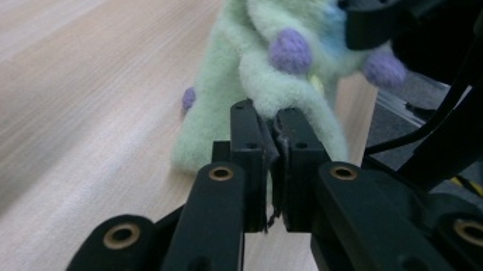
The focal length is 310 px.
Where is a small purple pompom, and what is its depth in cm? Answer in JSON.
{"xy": [384, 70], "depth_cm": 11.7}
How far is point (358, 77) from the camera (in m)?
0.229
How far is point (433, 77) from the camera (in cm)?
117.2
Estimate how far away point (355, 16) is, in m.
0.109
